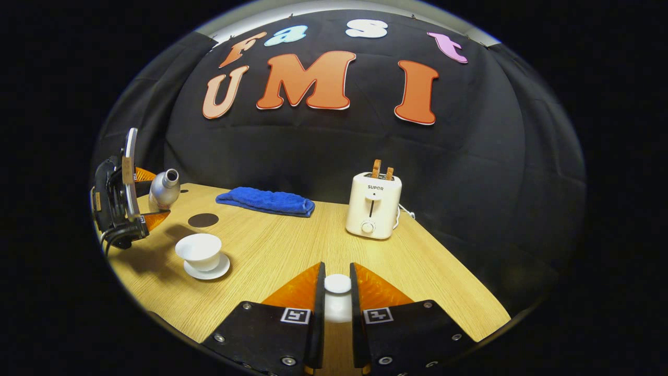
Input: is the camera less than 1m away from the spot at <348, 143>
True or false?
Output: true
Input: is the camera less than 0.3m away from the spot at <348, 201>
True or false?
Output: false
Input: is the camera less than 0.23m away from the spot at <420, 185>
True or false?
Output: false
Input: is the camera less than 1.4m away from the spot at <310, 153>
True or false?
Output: true
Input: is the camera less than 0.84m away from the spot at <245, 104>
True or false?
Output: true
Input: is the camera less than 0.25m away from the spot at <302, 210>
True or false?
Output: false
